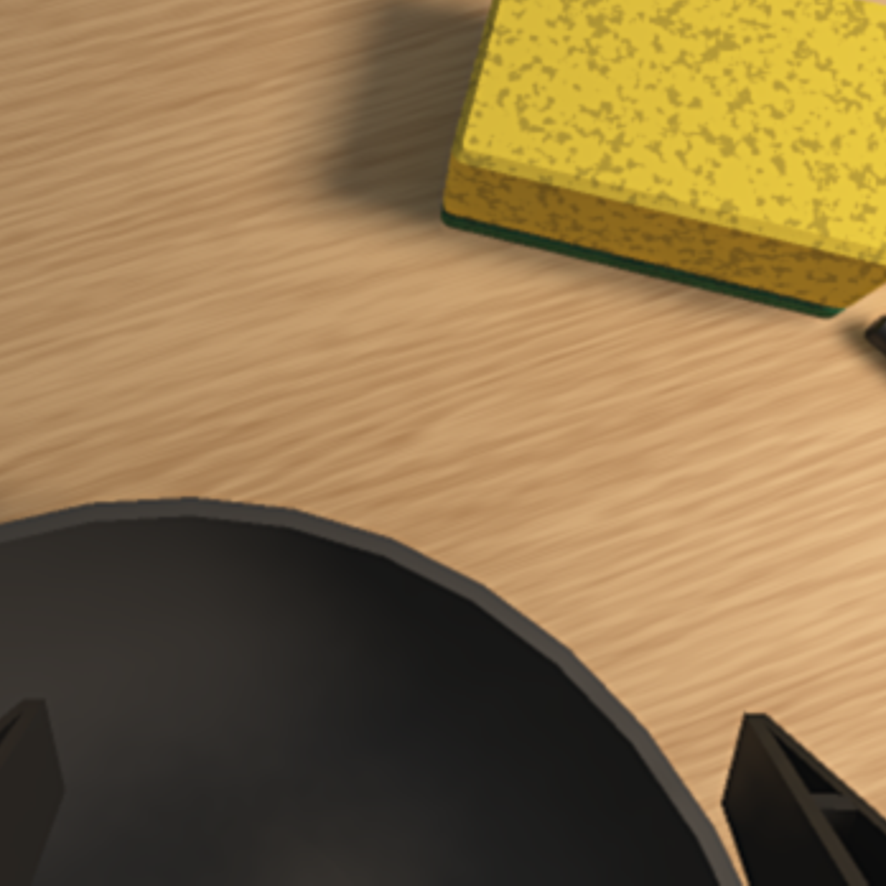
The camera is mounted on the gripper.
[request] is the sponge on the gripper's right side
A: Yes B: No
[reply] A
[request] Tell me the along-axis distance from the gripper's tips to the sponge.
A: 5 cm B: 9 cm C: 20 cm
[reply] B
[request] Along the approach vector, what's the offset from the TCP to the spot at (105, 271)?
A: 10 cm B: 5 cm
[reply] A
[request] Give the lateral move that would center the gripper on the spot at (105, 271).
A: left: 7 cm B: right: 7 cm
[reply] A
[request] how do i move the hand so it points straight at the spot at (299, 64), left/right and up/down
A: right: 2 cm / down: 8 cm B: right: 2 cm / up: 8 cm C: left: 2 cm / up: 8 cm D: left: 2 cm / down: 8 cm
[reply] C
